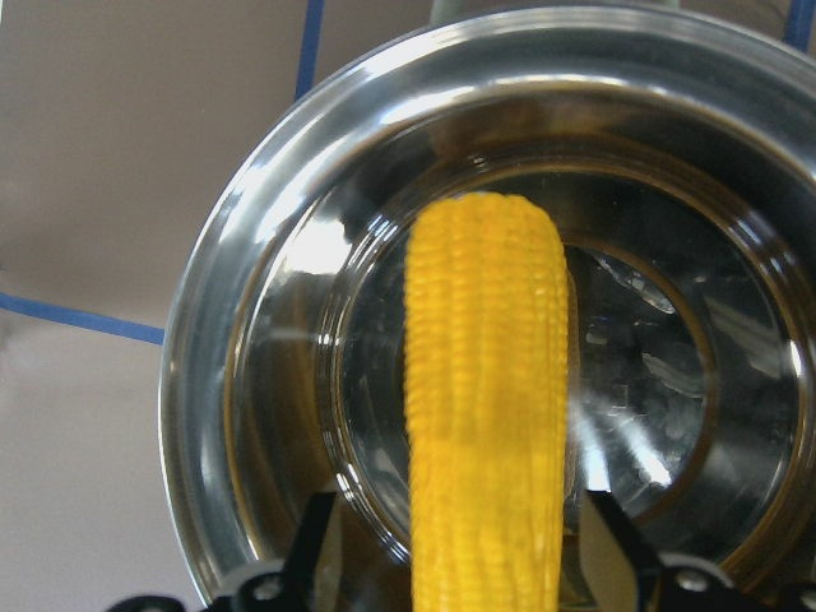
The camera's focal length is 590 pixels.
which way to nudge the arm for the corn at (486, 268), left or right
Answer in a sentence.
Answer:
To reach the corn at (486, 268), the hand has to go right.
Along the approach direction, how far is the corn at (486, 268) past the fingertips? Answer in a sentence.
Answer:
The fingertips would come level with the corn at (486, 268) after a forward move of 3.0 cm.
